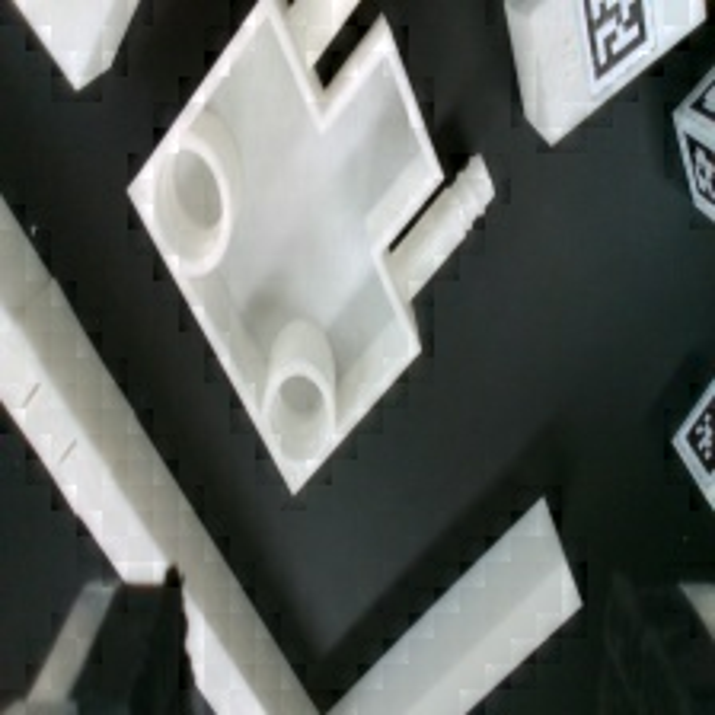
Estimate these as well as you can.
### Say the depth of pixel <260, 410>.
roughly 0.221 meters

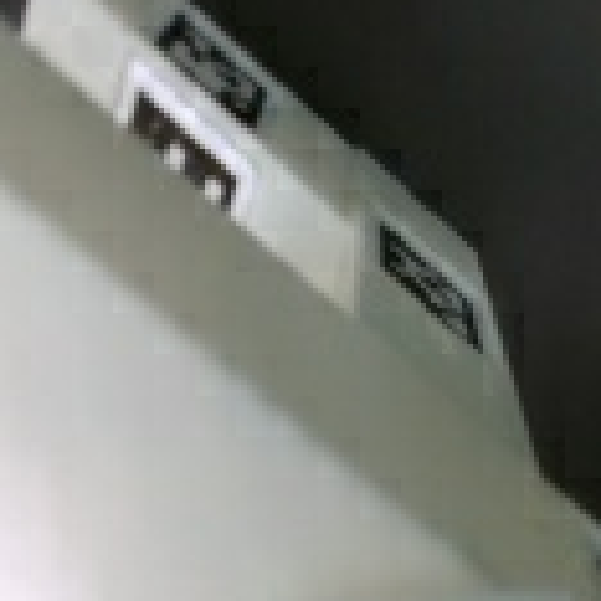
### Say the depth of the white seat located at <43, 346>.
roughly 0.084 meters

